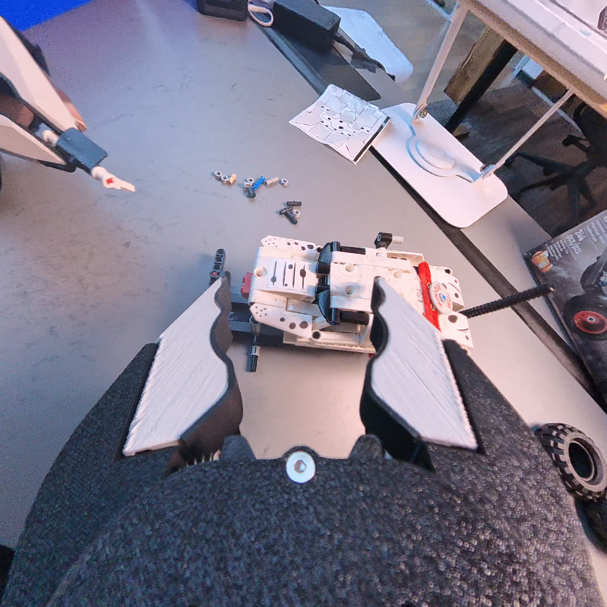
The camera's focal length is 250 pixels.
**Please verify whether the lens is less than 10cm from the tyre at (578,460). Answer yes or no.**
no

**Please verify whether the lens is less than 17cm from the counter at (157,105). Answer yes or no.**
no

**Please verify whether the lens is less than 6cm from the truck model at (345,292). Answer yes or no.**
no

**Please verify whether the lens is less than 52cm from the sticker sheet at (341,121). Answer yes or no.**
yes

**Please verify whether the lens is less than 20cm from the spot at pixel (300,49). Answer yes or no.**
no

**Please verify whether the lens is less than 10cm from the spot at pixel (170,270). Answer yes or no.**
no

